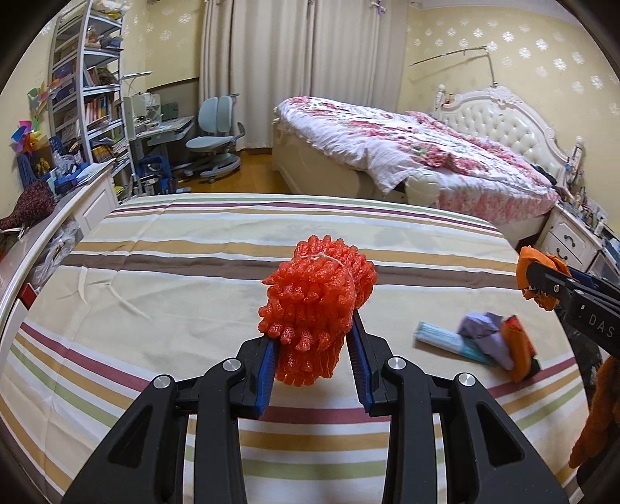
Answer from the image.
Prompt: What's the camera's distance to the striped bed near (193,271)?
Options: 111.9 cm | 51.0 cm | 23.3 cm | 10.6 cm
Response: 23.3 cm

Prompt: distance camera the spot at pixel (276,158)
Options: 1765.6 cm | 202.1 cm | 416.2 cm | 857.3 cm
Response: 202.1 cm

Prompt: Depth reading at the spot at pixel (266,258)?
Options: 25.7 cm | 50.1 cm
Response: 25.7 cm

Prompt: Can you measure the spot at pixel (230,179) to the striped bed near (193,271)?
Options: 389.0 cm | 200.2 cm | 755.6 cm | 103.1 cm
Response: 200.2 cm

